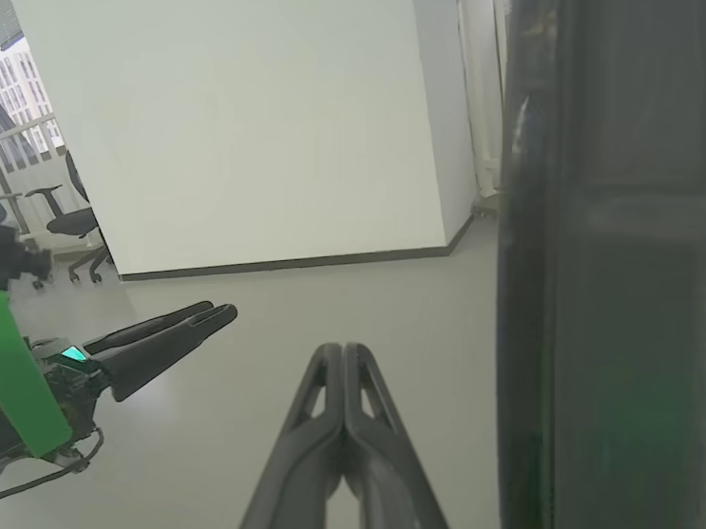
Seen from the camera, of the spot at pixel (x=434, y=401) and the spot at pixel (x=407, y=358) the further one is the spot at pixel (x=407, y=358).
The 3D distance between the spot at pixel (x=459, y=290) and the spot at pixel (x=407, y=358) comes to 0.574 m.
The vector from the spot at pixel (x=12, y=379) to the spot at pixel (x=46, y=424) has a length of 0.026 m.
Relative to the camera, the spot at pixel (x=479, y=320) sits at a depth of 1.549 m.
